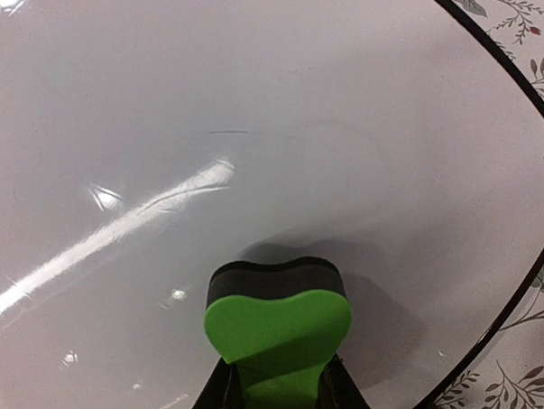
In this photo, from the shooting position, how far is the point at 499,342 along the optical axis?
0.377 feet

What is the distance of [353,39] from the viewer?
0.090 metres

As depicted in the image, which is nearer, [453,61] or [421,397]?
[453,61]

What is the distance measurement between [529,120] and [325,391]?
128 millimetres

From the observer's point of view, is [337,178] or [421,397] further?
[421,397]

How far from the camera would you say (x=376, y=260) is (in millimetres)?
103

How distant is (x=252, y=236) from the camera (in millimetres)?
100

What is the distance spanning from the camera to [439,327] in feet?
0.362

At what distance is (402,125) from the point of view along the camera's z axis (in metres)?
0.095

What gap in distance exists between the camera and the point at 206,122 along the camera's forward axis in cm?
9.5

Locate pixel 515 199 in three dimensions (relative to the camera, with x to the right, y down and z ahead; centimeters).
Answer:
(10.2, -0.2, 10.1)

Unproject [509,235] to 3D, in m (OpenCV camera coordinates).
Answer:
(0.101, 0.013, 0.104)

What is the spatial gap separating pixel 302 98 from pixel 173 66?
4.4 centimetres

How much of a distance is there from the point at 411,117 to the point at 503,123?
0.044m

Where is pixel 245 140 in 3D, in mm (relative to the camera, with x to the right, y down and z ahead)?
(-8, -20, 96)

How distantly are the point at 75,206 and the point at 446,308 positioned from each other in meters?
0.151

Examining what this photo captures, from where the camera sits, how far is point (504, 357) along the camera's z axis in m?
0.110

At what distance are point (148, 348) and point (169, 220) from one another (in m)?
0.055

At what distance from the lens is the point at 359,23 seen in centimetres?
8.9

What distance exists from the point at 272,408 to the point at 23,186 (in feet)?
0.409
